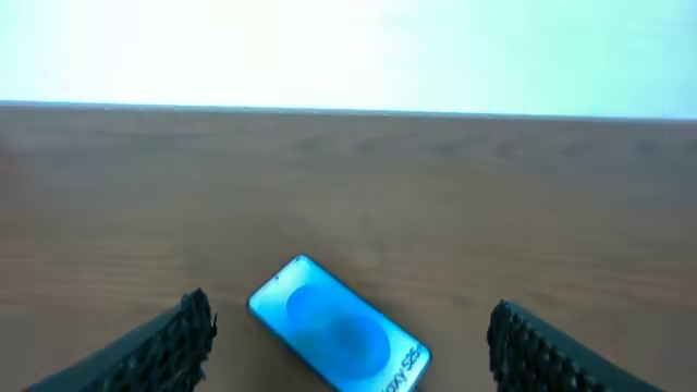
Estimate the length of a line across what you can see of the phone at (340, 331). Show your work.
Physical span ≈ 7.2 cm
Edges: (312, 368), (364, 300)
Apparent span = √((364 − 312)² + (368 − 300)²) = 86 px
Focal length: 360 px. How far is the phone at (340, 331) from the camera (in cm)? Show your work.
Distance = focal length × physical span ÷ apparent span = 360 × 7.2 ÷ 86 = 30.1 cm
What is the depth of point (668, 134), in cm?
59.0
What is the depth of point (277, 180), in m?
0.450
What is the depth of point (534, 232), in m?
0.412
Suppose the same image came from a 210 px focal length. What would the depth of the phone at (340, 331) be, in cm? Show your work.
Distance = focal length × physical span ÷ apparent span = 210 × 7.2 ÷ 86 = 17.6 cm
